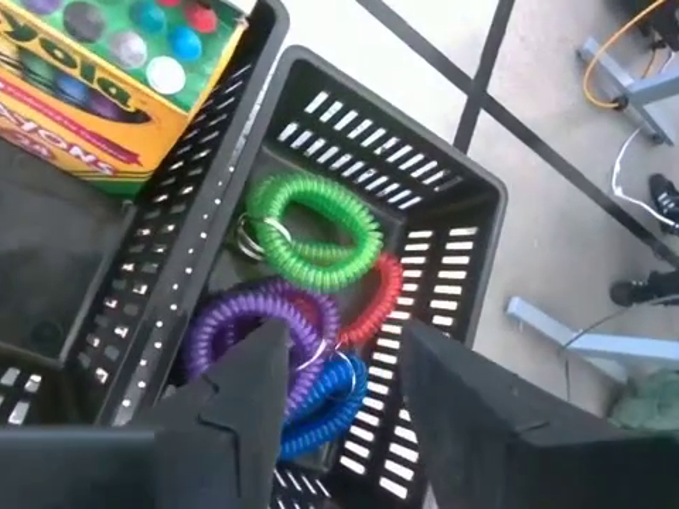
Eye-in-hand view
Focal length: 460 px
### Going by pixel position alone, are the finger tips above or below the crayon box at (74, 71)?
below

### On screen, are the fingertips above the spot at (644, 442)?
yes

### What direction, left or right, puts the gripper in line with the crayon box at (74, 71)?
left

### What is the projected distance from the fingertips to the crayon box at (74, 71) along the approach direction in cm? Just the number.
0.6

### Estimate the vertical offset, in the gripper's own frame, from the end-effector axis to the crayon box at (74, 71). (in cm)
5.9 up

